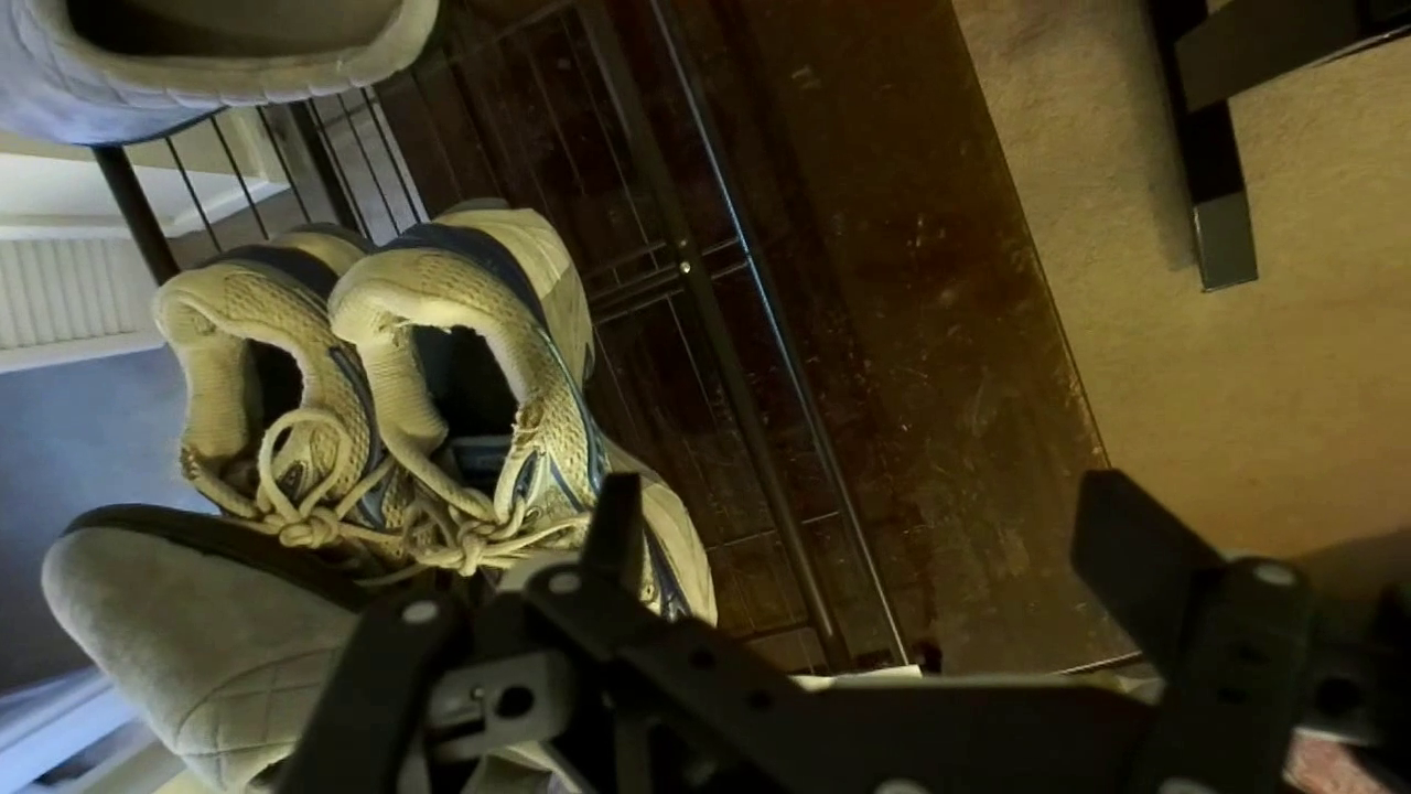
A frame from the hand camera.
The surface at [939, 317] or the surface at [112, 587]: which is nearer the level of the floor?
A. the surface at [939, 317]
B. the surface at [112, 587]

A

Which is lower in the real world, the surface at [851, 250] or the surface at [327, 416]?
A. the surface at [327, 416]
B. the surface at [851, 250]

B

